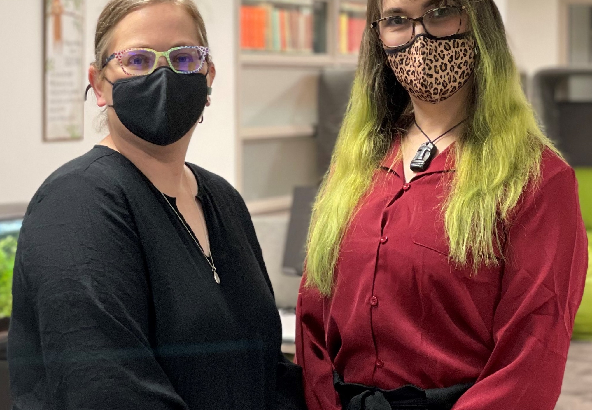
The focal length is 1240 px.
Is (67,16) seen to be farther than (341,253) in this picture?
Yes

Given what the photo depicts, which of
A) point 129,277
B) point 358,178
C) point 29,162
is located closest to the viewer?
point 129,277

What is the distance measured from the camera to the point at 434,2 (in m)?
2.02

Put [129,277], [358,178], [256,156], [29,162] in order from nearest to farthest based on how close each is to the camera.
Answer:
1. [129,277]
2. [358,178]
3. [29,162]
4. [256,156]

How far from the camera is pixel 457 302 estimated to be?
1.95m

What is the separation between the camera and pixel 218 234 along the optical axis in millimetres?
2014

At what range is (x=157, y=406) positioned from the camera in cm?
178

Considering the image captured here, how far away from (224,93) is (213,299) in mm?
5017

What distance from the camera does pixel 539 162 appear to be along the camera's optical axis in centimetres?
198

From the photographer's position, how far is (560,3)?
35.1 feet

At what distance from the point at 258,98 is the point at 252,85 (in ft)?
0.38

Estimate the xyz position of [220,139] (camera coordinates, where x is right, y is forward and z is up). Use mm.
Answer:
(-420, 6847, 361)

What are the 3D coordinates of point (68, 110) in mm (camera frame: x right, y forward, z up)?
(-1047, 5653, 434)

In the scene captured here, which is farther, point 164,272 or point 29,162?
point 29,162

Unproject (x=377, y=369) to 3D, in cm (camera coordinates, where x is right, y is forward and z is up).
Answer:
(13, 202, -26)

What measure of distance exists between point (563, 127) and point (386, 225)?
8.28 meters

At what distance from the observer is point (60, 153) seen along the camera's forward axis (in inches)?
223

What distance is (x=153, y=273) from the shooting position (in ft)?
6.03

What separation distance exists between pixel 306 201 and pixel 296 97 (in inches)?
100

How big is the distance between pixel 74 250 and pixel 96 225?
1.9 inches

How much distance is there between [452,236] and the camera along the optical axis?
1.93m

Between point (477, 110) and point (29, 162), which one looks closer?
point (477, 110)

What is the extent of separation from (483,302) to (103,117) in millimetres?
682
